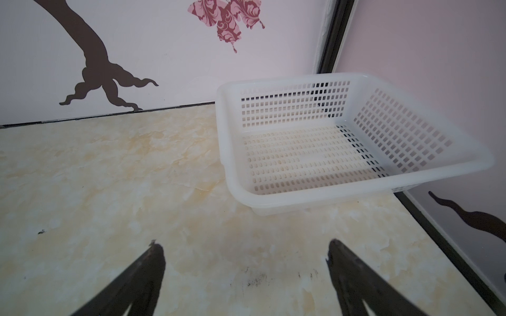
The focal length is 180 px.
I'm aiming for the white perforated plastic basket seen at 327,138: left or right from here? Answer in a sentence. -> To line up with the white perforated plastic basket seen at 327,138, the gripper must shift right.
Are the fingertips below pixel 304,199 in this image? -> Yes.
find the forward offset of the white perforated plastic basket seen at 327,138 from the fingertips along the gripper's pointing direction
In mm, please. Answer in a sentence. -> Only counting the approach direction, the white perforated plastic basket seen at 327,138 is forward of the fingertip plane by 300 millimeters.
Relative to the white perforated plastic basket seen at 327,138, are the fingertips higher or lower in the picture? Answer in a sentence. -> In the picture, the fingertips appear lower than the white perforated plastic basket seen at 327,138.
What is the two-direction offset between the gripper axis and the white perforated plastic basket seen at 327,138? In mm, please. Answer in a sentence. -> The alignment correction needed for the white perforated plastic basket seen at 327,138 in the tool frame is 186 millimeters to the right and 68 millimeters down.
